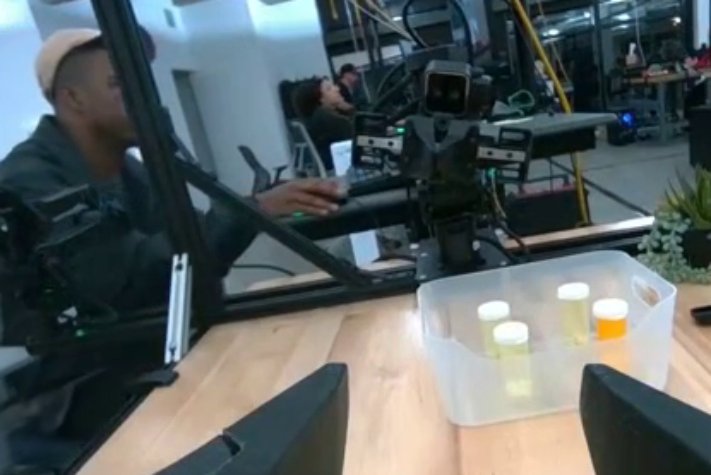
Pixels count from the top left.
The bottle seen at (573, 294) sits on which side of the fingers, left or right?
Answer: right
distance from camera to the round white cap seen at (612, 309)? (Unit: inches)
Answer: 17.3
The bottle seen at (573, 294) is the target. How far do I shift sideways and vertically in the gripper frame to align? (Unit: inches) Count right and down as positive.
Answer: 4.8, 4.7
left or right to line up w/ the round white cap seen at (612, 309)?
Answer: right
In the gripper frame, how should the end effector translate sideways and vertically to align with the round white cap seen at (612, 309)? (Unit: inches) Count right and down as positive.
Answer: 5.5, 4.5
